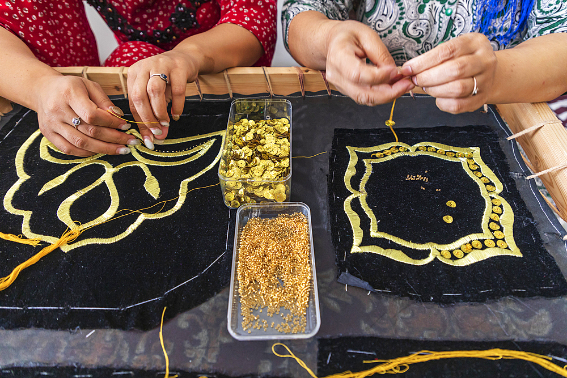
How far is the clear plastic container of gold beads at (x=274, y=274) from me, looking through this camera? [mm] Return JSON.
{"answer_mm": 378}
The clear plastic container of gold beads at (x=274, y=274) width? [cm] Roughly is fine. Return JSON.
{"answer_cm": 8}
